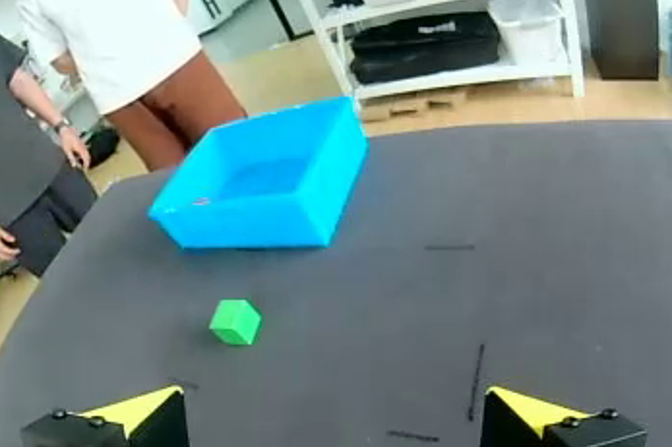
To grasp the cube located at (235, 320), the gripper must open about four centimetres.
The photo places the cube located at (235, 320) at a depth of thirty-five centimetres.
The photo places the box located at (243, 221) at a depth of forty-one centimetres.
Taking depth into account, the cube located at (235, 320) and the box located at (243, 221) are eleven centimetres apart.
